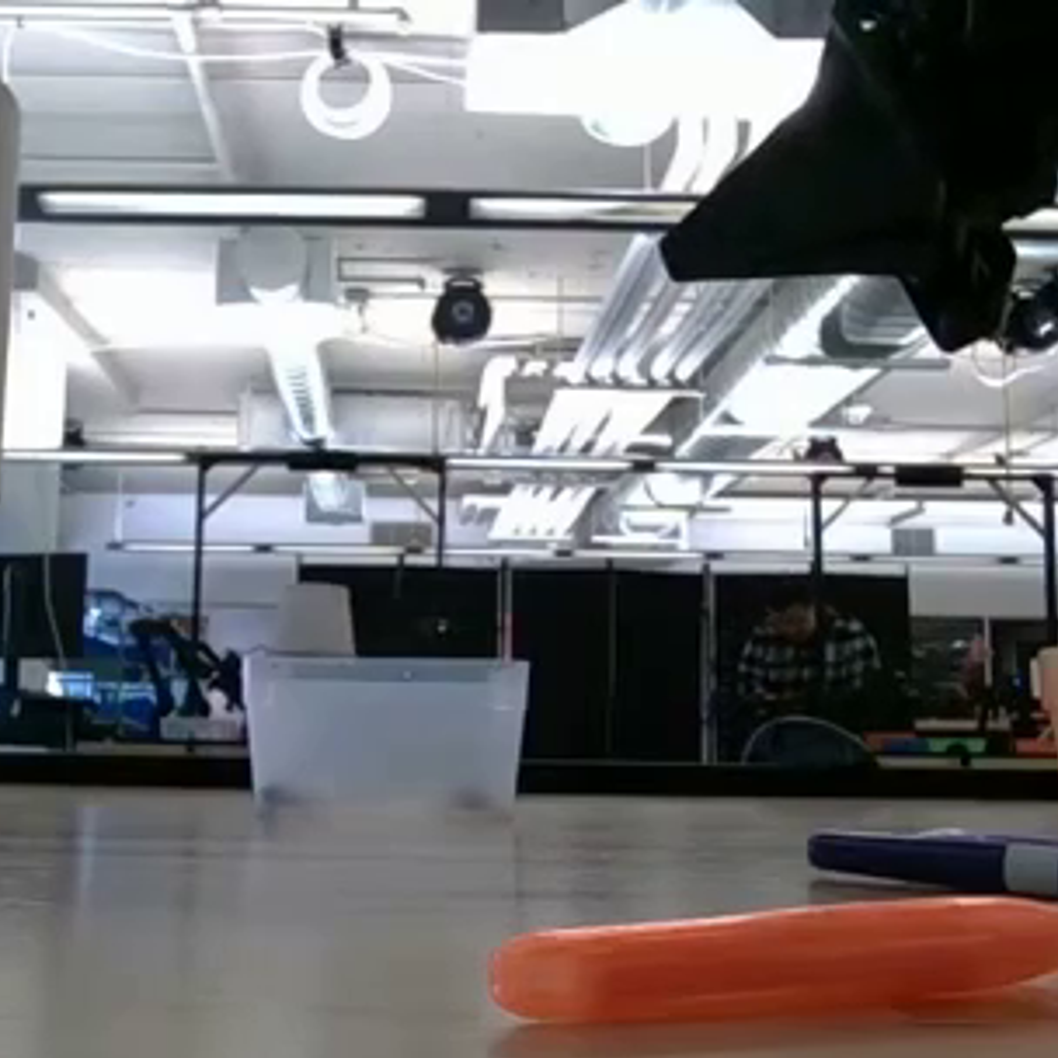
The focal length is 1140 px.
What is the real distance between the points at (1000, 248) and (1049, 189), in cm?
4.0
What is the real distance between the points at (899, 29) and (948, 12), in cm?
1.8
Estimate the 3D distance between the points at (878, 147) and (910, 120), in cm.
2.4
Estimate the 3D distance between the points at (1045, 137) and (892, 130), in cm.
3.9
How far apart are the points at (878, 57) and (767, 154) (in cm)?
3.8
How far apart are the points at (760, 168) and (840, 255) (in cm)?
3.6
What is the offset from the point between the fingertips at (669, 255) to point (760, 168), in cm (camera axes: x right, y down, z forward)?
2.2, -1.9, -1.9
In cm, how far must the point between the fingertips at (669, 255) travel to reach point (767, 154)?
3.8
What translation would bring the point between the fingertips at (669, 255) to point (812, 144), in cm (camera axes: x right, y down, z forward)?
3.5, -2.4, -2.5
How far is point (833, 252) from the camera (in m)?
0.336
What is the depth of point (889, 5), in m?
0.357
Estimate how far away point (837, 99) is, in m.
0.320
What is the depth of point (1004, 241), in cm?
36.4
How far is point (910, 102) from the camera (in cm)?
29.3
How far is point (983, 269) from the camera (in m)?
0.373
